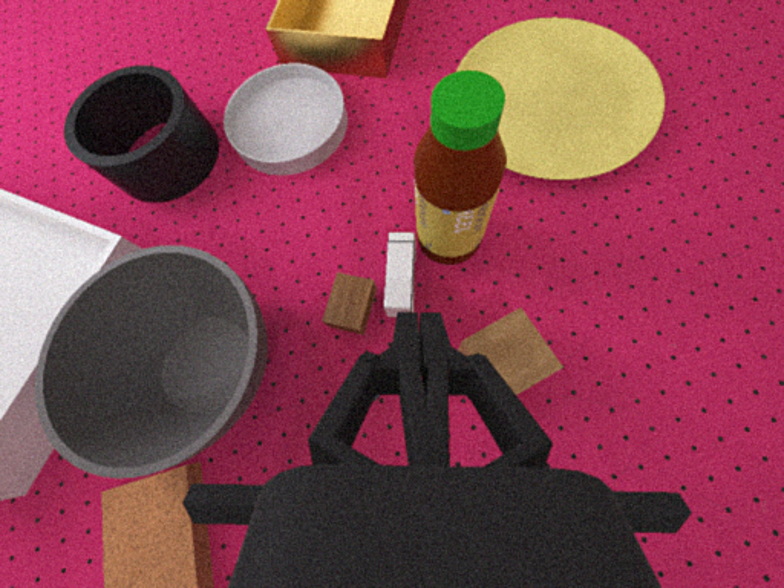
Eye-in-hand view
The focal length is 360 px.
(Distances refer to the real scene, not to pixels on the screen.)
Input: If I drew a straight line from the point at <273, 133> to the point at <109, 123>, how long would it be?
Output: 0.131 m
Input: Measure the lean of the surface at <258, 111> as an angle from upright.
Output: 90 degrees
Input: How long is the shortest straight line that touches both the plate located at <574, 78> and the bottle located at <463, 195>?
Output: 0.040 m
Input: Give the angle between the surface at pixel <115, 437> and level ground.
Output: 70 degrees
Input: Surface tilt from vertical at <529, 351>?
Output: 90 degrees
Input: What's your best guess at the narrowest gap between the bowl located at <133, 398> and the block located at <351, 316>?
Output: 0.035 m
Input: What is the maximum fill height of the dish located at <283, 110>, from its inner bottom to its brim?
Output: 0.012 m
